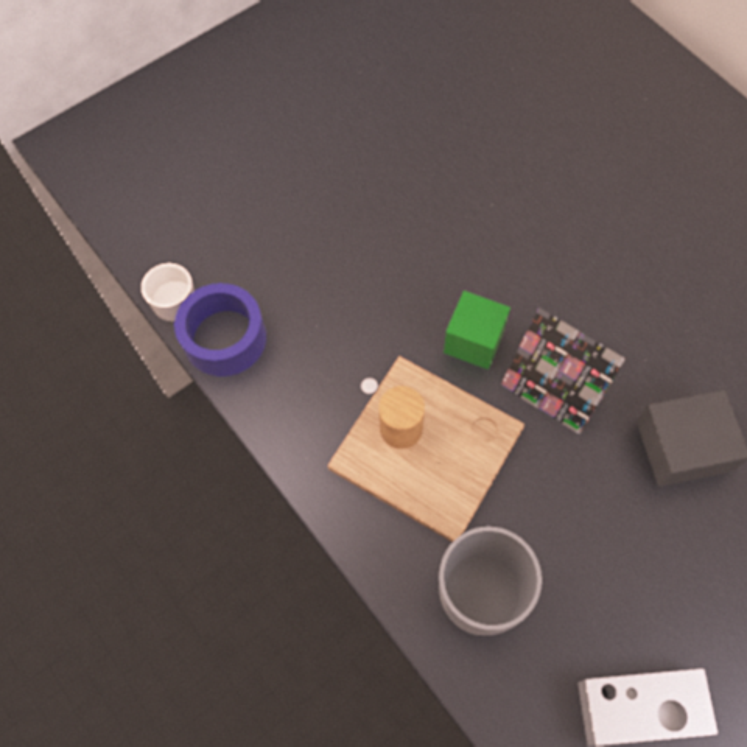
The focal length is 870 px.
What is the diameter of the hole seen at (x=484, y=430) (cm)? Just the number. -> 3
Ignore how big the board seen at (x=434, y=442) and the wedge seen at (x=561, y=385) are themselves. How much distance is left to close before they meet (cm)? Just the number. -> 3
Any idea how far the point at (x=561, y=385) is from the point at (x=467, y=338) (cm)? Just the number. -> 12
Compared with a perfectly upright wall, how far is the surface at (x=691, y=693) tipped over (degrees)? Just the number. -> 90
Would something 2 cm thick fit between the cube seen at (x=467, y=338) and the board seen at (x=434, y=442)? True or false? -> True.
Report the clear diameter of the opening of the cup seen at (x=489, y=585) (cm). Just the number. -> 9
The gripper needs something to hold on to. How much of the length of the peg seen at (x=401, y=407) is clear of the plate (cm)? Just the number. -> 7
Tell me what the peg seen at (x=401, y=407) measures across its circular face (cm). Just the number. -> 5
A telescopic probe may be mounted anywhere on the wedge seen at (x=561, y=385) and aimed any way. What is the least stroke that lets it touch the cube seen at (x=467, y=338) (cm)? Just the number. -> 2
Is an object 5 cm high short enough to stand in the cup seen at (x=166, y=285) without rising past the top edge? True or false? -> False.
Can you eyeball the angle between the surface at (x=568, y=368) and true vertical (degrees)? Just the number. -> 26
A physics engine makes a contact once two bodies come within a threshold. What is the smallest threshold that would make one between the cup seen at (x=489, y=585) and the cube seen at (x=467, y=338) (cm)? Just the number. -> 22
